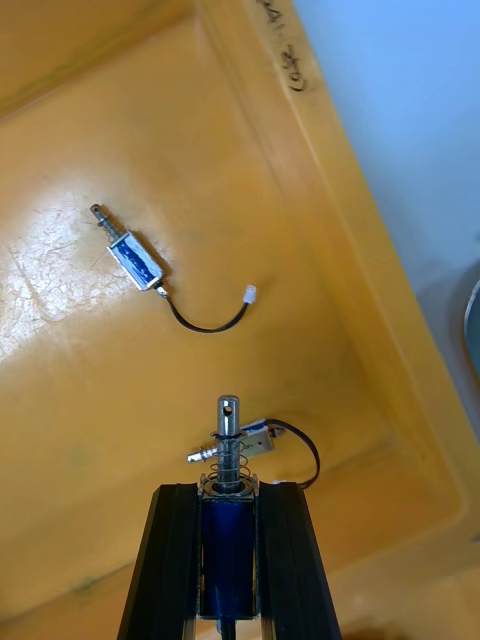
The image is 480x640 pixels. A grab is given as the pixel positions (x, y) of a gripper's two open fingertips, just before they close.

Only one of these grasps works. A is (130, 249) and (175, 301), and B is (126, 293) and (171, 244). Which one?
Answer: B

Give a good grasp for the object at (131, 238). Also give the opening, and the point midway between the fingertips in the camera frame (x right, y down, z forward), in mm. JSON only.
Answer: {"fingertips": [[129, 298], [178, 252]], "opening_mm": 38, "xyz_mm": [-43, -19, 220]}

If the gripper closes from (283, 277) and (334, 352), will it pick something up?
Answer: No

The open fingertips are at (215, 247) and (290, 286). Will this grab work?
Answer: No

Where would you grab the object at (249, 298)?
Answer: [[217, 296], [260, 316]]

